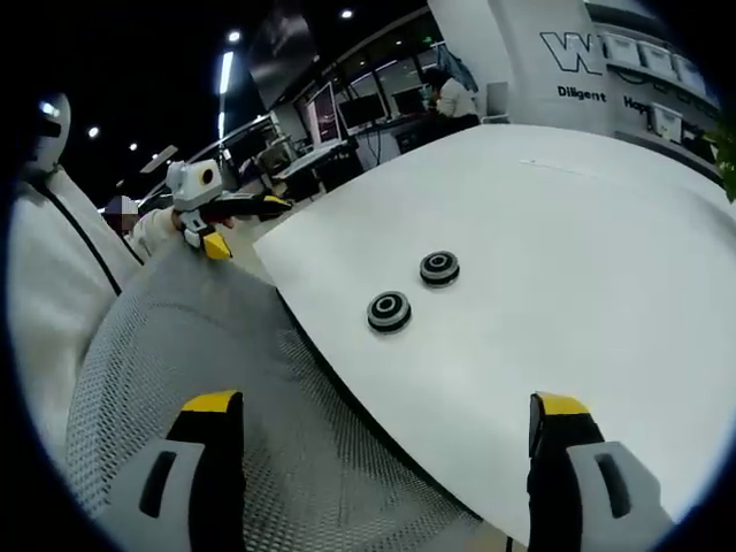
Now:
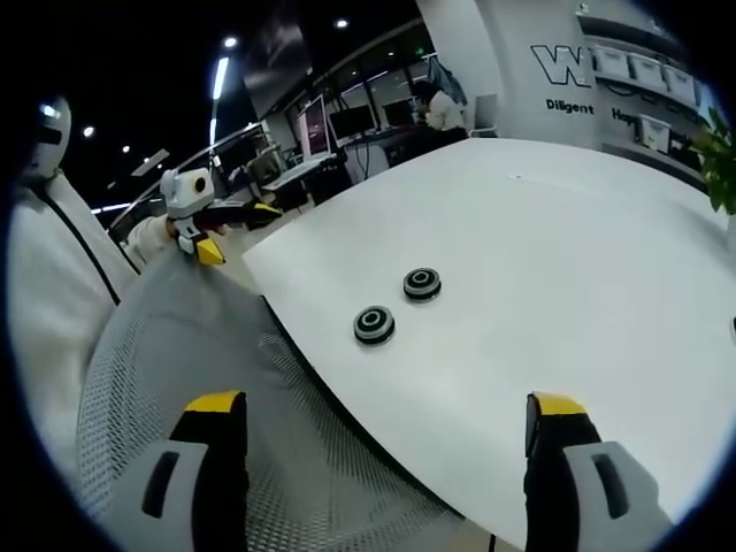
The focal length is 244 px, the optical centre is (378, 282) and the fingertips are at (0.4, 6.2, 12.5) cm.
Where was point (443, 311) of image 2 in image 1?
[460, 296]
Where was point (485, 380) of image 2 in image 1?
[501, 369]
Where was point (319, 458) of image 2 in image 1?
[329, 452]
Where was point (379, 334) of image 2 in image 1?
[395, 321]
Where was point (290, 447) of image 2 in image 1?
[298, 442]
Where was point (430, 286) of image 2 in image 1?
[448, 271]
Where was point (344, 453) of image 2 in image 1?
[356, 447]
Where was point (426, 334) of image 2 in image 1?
[442, 320]
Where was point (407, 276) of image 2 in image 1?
[424, 260]
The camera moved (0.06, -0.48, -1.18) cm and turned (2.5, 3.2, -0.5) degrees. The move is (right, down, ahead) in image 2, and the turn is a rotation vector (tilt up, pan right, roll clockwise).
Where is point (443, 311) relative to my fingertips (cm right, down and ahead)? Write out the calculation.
In image 1: (460, 296)
Lens distortion: small
With the camera's turn undone = (460, 296) rotated by (-2.5, -3.2, 0.5) degrees = (445, 307)
Parallax in y = 307 - 311 = -4 px, too small to triangulate
Depth by eye ≈ 25.4 cm
Right of the camera ≈ 7.0 cm
Down from the camera ≈ 3.0 cm
Offset = (right, down, depth) - fingertips = (7.0, 3.0, 25.4) - (0.4, 6.2, 12.5) = (6.6, -3.2, 12.9) cm
Is that point where the fingertips would close? no
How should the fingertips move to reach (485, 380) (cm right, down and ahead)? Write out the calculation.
In image 1: (501, 369)
Lens distortion: too large to triangulate
Depth by eye ≈ 18.0 cm
Right of the camera ≈ 9.1 cm
Down from the camera ≈ 8.2 cm
Offset = (right, down, depth) - fingertips = (9.1, 8.2, 18.0) - (0.4, 6.2, 12.5) = (8.7, 2.0, 5.5) cm
Is that point where the fingertips would close? no
